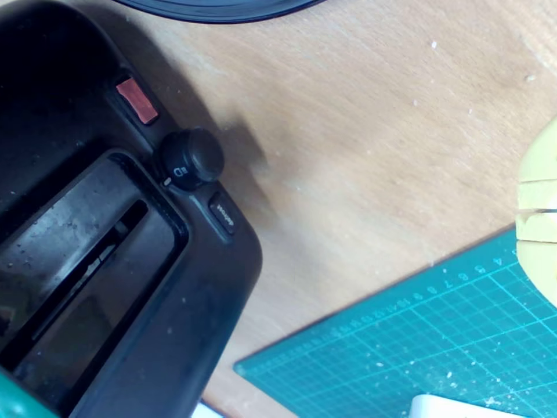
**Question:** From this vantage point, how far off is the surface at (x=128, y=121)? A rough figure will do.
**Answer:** approximately 25cm

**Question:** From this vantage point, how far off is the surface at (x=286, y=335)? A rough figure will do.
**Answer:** approximately 46cm

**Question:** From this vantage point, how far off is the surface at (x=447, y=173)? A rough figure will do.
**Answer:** approximately 28cm

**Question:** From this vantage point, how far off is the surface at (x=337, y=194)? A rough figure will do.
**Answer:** approximately 32cm

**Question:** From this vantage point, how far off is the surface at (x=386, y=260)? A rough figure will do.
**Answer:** approximately 35cm

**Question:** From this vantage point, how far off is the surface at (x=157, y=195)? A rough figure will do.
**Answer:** approximately 26cm

